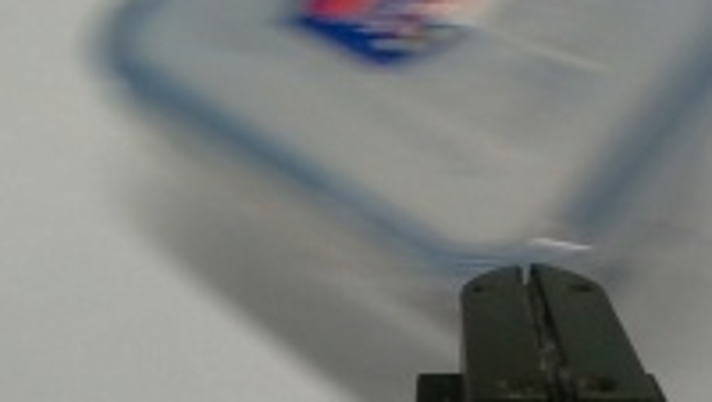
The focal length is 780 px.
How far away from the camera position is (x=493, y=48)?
22.0 cm

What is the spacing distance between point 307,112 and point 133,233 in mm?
58

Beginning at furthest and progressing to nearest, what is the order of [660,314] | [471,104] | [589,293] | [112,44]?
[112,44]
[471,104]
[660,314]
[589,293]

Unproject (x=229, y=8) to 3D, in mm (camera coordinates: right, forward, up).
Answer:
(-39, 263, 61)

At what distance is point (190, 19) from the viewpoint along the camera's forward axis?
0.266 meters

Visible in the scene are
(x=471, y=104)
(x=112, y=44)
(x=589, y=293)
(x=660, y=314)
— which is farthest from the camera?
(x=112, y=44)

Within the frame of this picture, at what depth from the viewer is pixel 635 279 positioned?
165 mm

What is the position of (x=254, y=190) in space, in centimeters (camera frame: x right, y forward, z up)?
(-2.6, 21.4, 0.2)

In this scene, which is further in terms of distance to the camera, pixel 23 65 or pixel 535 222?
pixel 23 65

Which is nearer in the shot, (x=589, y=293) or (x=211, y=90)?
(x=589, y=293)

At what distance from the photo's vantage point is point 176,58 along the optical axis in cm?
25.5

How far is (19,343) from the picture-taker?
20.6 cm

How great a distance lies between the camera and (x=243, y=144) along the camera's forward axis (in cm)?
22.5

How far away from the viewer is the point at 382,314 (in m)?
0.180

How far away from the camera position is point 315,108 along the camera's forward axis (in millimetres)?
226

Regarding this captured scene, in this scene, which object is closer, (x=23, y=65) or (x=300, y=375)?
(x=300, y=375)

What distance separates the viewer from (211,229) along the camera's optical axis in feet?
0.691

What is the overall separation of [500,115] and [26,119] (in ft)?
0.487

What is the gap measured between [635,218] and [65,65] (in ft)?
0.620

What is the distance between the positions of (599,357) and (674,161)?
11.3cm

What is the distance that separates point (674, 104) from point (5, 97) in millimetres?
206

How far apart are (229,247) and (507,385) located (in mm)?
136

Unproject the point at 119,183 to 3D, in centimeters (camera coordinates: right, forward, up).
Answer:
(-6.6, 23.1, 0.4)
